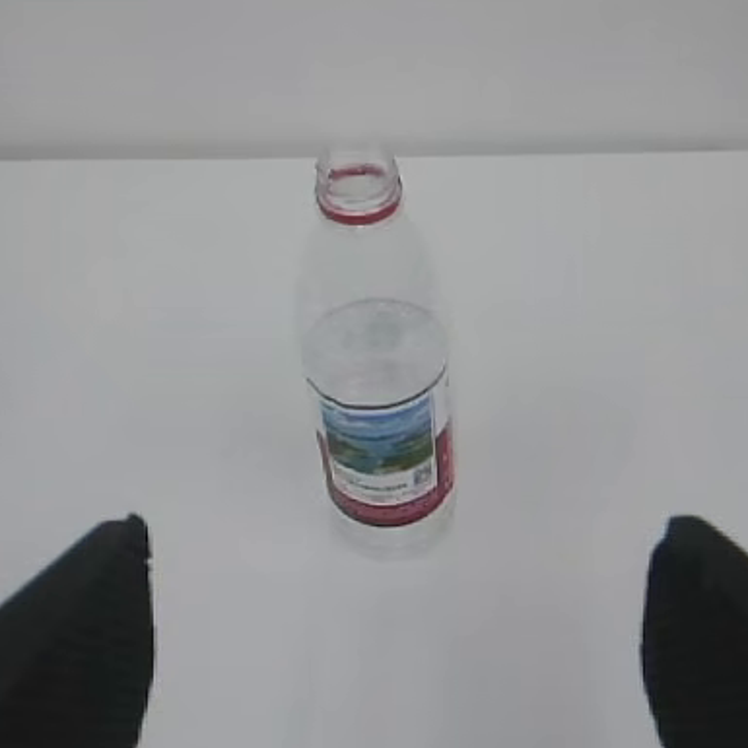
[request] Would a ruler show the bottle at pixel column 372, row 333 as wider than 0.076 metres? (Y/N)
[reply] N
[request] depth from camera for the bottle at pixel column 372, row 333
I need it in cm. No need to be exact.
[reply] 37 centimetres
